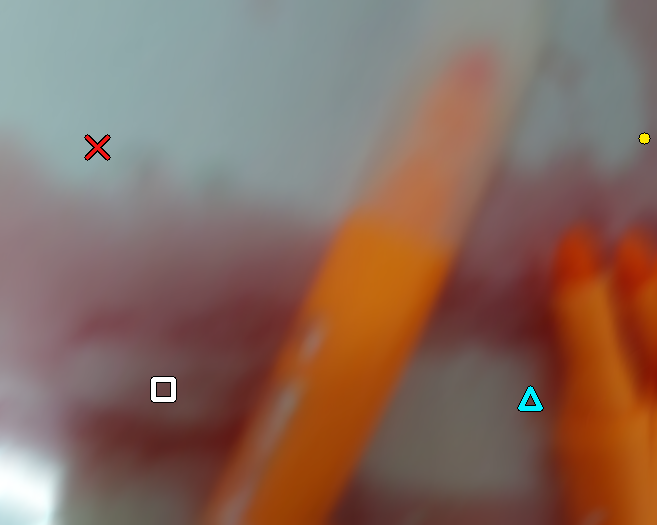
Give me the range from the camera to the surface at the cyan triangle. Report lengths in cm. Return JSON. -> {"estimate_cm": 10.0}
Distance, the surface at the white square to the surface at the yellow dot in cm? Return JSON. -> {"estimate_cm": 8.0}
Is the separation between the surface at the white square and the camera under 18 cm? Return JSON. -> {"estimate": true}
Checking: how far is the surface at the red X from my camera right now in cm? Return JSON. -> {"estimate_cm": 9.4}
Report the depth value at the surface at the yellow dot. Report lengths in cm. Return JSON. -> {"estimate_cm": 9.8}
